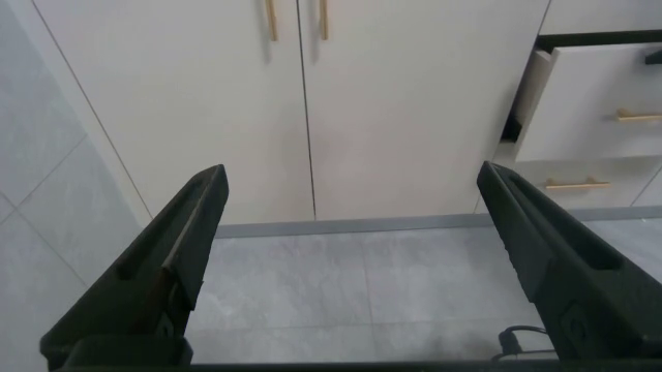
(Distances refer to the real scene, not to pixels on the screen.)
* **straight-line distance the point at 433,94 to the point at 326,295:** 50.4 centimetres.
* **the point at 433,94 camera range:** 62.0 centimetres.
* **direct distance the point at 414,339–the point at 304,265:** 31.2 centimetres.
